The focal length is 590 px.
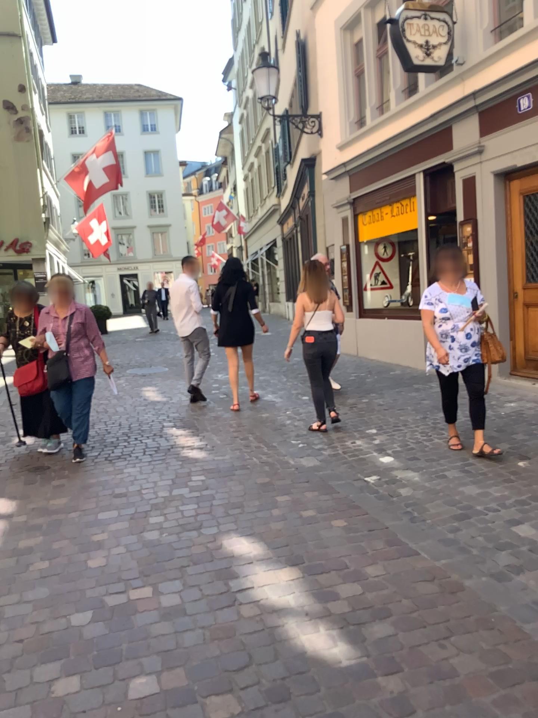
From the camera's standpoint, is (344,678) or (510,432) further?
(510,432)

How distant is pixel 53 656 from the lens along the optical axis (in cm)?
225

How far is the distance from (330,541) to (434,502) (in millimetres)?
823

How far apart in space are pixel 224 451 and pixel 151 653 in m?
2.66

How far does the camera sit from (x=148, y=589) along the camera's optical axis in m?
2.69

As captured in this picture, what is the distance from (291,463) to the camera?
14.9ft

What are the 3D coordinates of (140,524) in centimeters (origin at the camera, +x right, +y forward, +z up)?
(-75, 344, -97)

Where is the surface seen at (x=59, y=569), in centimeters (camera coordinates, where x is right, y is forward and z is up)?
(-105, 295, -105)

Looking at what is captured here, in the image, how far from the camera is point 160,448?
4988 mm

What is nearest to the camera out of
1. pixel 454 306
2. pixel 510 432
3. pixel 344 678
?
pixel 344 678

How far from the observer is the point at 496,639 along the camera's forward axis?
7.27 feet

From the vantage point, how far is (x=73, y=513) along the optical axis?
367cm

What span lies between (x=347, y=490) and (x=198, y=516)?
39.3 inches

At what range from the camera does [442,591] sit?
2.58 metres

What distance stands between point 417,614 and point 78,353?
11.3ft

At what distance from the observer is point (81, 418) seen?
16.0 ft

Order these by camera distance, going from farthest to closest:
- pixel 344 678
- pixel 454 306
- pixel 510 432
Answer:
pixel 510 432, pixel 454 306, pixel 344 678

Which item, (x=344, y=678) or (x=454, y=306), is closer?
(x=344, y=678)

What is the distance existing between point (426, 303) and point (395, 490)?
1436 mm

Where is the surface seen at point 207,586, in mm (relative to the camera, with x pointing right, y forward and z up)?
(-284, 2691, -1039)

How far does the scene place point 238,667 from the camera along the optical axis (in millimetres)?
2113

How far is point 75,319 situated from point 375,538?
308 centimetres
